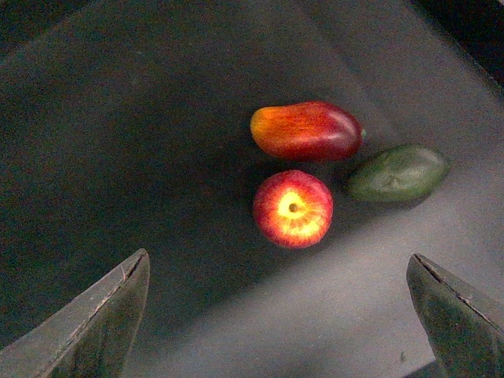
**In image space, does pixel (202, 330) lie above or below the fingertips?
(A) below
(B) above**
(A)

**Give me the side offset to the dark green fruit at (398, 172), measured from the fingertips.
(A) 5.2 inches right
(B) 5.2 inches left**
(A)

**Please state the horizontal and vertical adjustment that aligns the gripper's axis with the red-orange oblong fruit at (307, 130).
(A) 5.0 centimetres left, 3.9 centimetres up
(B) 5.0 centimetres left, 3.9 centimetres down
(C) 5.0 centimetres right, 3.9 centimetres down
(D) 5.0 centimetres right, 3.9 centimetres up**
(C)

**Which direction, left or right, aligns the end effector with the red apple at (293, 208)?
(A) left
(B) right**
(B)

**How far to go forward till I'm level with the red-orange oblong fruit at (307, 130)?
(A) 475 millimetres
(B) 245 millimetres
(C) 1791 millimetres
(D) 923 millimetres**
(B)

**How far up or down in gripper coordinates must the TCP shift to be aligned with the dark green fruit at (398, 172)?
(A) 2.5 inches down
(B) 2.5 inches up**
(A)

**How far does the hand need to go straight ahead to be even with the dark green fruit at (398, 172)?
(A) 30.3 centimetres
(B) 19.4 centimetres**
(B)

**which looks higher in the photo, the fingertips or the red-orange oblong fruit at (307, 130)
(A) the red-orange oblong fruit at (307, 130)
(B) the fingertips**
(A)

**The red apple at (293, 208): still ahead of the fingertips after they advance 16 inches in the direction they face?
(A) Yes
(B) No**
(B)

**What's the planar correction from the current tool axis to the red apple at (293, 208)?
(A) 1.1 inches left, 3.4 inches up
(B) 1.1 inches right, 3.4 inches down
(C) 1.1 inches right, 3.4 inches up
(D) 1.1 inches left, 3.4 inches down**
(B)

